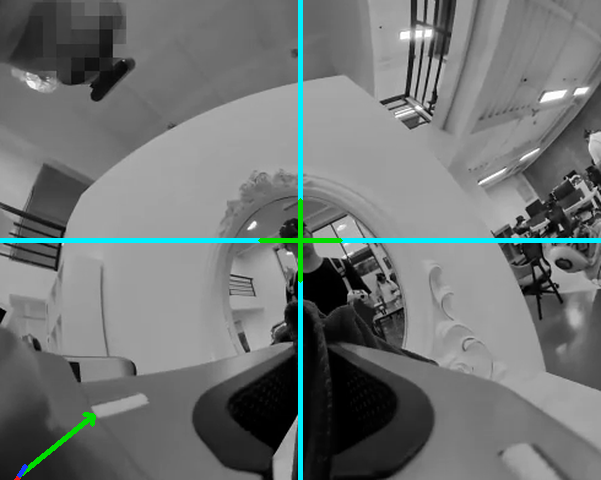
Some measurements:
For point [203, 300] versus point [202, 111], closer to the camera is point [203, 300].
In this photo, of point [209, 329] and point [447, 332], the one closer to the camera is point [447, 332].
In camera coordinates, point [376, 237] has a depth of 41.3 cm.
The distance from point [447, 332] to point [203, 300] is 59.3 cm.
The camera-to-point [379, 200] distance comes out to 42.6 cm.
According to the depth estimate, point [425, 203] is 40.6 cm from the camera.
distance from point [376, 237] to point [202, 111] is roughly 496.8 cm
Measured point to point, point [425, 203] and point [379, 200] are 12.1 cm apart.
